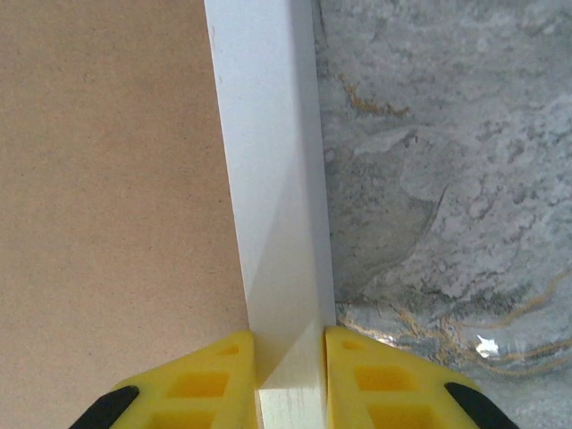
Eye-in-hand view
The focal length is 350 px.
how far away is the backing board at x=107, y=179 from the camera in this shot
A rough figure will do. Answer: 12 centimeters
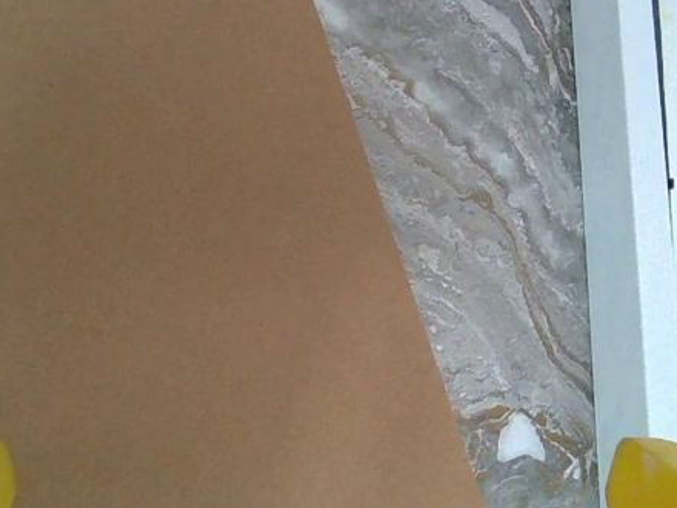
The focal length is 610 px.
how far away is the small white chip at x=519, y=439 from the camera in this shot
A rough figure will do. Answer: 23 centimeters
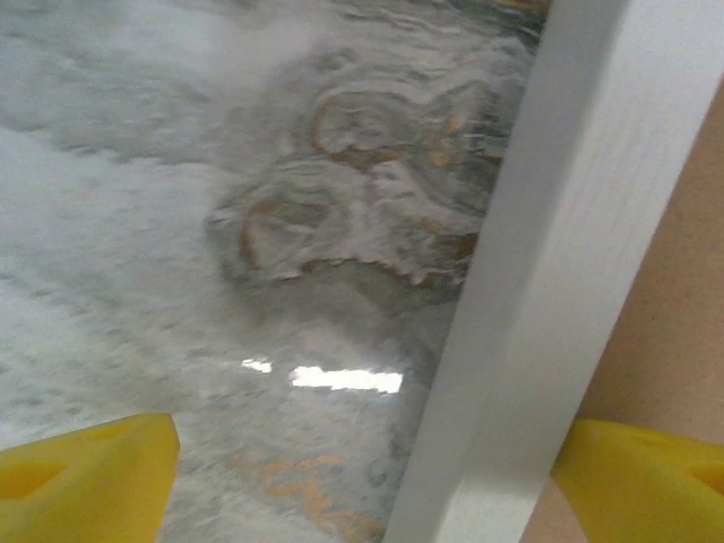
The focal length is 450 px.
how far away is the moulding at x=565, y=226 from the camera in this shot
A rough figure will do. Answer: 7 centimeters
